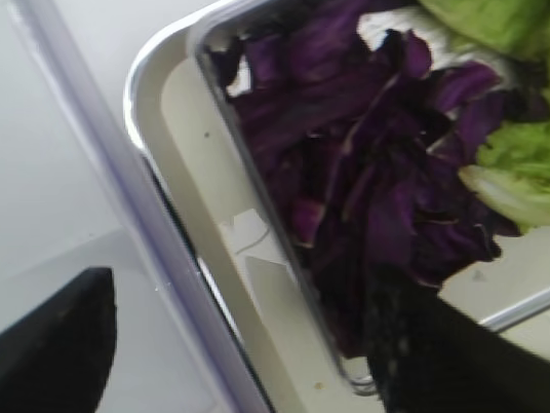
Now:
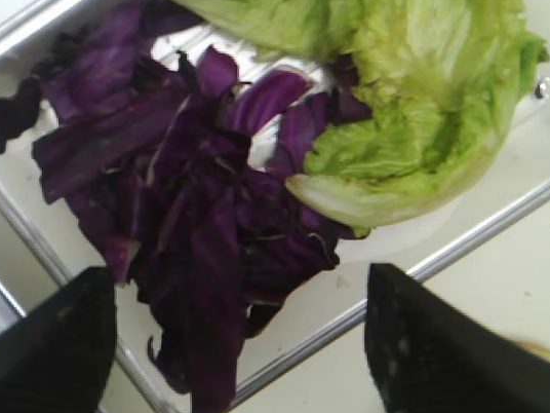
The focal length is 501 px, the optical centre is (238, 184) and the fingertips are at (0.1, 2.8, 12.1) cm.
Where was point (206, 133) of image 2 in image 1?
[396, 112]
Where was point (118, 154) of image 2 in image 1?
[323, 121]
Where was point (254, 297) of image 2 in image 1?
[418, 277]
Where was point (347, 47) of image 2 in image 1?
out of view
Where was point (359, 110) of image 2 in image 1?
[543, 111]
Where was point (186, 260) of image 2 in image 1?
[359, 232]
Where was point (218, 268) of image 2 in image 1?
[391, 244]
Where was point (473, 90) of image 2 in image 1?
out of view
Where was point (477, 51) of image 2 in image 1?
out of view
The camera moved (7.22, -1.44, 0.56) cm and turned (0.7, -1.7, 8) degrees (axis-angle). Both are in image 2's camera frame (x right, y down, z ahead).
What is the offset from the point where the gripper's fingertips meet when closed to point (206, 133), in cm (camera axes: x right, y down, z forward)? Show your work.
Same point in image 1: (396, 112)
Lens distortion: small
With the camera's turn undone = (396, 112) rotated by (-0.7, 1.7, -8) degrees = (401, 95)
Parallax in x = 401 - 206 = 195 px
Pixels from centre = 401 - 238 = 163 px
Depth = (focal length × move right - pixels from centre × move ahead) / parallax = (501 × 7.22 - 163 × 0.56) / 195 = (3617.22 - 91.28) / 195 = 3525.94 / 195 = 18.1 cm
Right of the camera = (x - centre x) × depth / focal length = (206 - 238) × 18.1 / 501 = -1.2 cm
Down from the camera = (y - centre y) × depth / focal length = (133 - 184) × 18.1 / 501 = -1.8 cm
Offset = (right, down, depth) - fingertips = (-1.2, -1.8, 18.1) - (0.1, 2.8, 12.1) = (-1.3, -4.6, 6.0) cm
If I closed now, would that point be between the fingertips? no
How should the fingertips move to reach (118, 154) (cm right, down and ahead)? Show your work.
Same point in image 1: (323, 121)
Lens distortion: small
With the camera's turn undone = (323, 121) rotated by (-0.7, 1.7, -8) degrees = (329, 115)
Parallax in x = 329 - 118 = 211 px
Pixels from centre = 329 - 238 = 91 px
Depth = (focal length × move right - pixels from centre × move ahead) / parallax = (501 × 7.22 - 91 × 0.56) / 211 = (3617.22 - 50.96) / 211 = 3566.26 / 211 = 16.9 cm
Right of the camera = (x - centre x) × depth / focal length = (118 - 238) × 16.9 / 501 = -4.0 cm
Down from the camera = (y - centre y) × depth / focal length = (154 - 184) × 16.9 / 501 = -1.0 cm
Offset = (right, down, depth) - fingertips = (-4.0, -1.0, 16.9) - (0.1, 2.8, 12.1) = (-4.1, -3.8, 4.8) cm
If I closed now, would that point be between the fingertips? no
